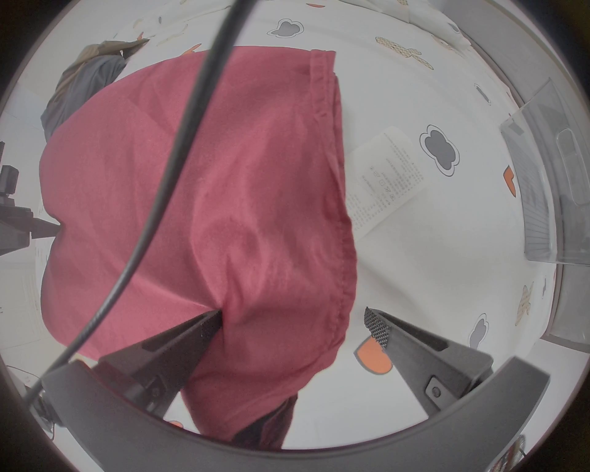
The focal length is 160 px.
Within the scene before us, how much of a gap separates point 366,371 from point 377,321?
51 mm

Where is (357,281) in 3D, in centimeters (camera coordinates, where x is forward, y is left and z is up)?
(9.2, -3.9, -2.8)

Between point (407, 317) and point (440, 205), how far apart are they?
0.09m

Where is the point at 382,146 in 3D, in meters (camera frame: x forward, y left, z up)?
(0.096, -0.063, 0.065)

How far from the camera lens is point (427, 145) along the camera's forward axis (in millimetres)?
95

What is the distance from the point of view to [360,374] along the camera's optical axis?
8.8 centimetres

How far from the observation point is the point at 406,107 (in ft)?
0.32

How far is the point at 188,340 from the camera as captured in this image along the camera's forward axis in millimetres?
57

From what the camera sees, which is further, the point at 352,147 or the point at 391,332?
the point at 352,147

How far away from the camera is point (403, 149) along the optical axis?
0.314ft

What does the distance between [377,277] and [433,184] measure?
3.31 inches

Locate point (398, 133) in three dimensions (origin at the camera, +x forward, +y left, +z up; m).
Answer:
(0.096, -0.080, 0.080)

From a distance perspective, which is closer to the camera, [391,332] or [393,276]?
[391,332]

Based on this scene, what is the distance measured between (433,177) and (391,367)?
148 mm

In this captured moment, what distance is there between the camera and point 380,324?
74 millimetres

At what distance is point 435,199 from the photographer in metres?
0.09

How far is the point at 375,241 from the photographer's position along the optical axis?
0.09 meters

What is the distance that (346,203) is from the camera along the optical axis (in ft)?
0.32

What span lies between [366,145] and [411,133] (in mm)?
48

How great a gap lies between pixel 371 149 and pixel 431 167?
5.3cm
